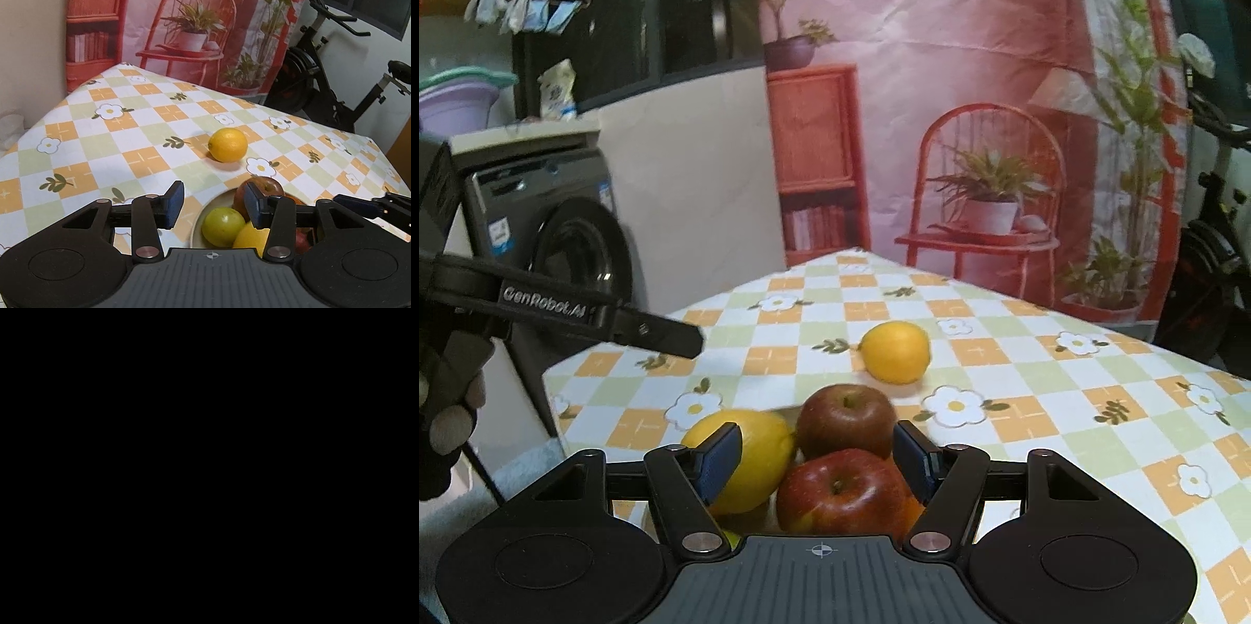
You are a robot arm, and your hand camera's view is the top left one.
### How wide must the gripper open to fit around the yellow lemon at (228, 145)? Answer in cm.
~7 cm

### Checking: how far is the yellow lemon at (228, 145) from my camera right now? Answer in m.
~0.34 m

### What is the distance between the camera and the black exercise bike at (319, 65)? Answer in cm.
~128 cm

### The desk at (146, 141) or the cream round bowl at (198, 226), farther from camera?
the desk

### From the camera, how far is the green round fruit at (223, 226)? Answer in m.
~0.22 m

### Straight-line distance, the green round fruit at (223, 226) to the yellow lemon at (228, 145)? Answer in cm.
~14 cm

